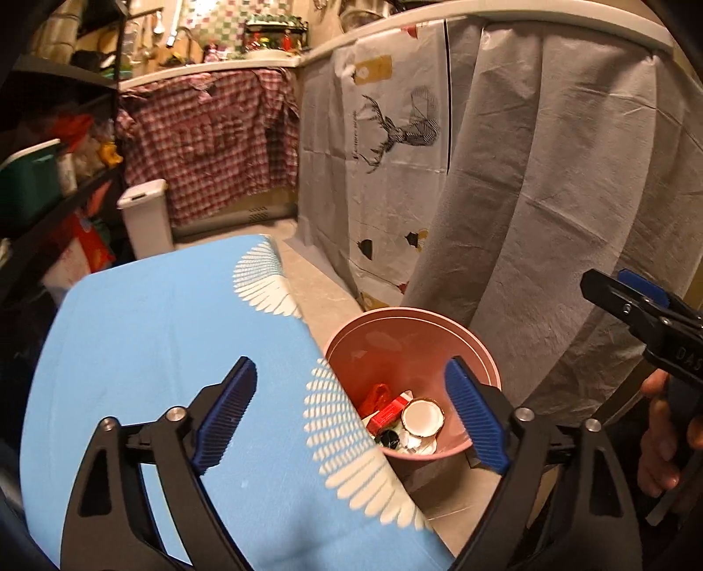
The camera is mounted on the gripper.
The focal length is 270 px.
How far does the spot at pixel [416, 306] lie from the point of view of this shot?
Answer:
49.6 centimetres
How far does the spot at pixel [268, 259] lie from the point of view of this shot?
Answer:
45.9 centimetres
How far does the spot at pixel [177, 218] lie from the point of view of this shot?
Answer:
99.7 centimetres
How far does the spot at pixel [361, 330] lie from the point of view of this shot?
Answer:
41.7 centimetres
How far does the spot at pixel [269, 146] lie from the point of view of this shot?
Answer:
107.4 centimetres
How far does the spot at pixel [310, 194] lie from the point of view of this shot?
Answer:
103.4 centimetres
